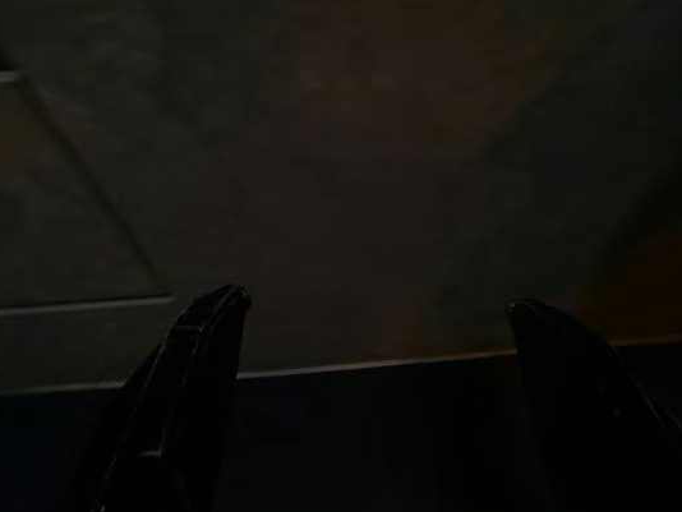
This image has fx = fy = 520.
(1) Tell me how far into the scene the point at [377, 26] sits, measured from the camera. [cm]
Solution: 22.0 centimetres
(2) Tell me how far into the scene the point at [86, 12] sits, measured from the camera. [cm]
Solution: 20.9 centimetres
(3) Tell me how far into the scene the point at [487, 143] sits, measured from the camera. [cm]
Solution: 28.3 centimetres
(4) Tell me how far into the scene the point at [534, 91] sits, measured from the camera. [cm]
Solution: 25.3 centimetres
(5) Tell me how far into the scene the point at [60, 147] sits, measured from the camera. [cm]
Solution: 27.6 centimetres
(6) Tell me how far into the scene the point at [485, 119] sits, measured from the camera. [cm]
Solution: 26.8 centimetres
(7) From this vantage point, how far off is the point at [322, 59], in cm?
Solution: 23.2 centimetres
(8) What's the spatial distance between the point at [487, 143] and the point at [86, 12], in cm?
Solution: 20.2 centimetres
